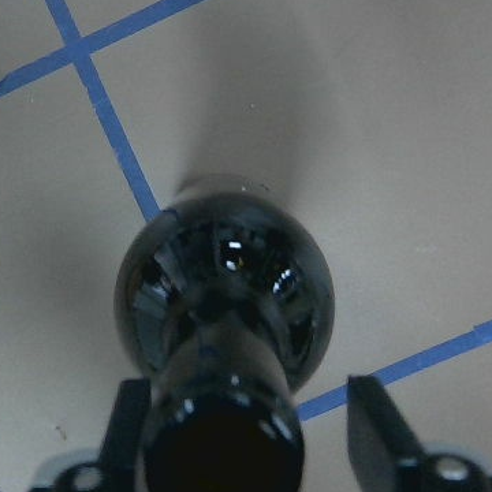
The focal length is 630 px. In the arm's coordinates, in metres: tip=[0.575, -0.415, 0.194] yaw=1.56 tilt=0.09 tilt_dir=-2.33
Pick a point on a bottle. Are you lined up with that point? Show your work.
Bottle: at (220, 301)
Where the gripper would land: (249, 412)
Error right in the image ≈ -0.007 m
Error up in the image ≈ 0.026 m
Image right, in the arm's axes = (cos(yaw), sin(yaw)) = (cos(1.56), sin(1.56)) = (0.011, 1.000)
Image up, in the arm's axes = (-sin(yaw), cos(yaw)) = (-1.000, 0.011)
Move = error right * image right + error up * image up = -0.007 * (0.011, 1.000) + 0.026 * (-1.000, 0.011) = (-0.026, -0.007) m
New position = tip + move = (0.575, -0.415) + (-0.026, -0.007) = (0.549, -0.422) m
Length of the move = sqrt((-0.026)^2 + (-0.007)^2) = 0.027 m
Lined up (within 0.02 m)? 0.027 >= 0.02, so no
